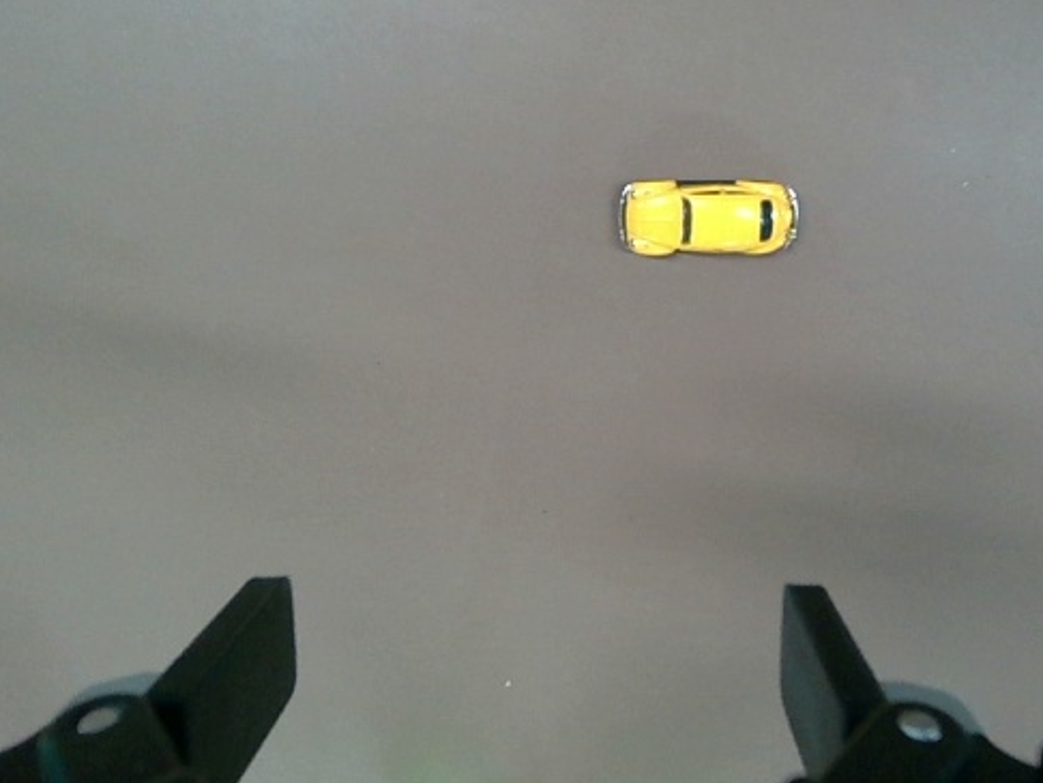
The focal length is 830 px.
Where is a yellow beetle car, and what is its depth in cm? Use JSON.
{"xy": [668, 215], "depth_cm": 51.9}
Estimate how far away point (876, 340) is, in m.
0.56
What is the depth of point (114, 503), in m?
0.60
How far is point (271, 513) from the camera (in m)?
0.59
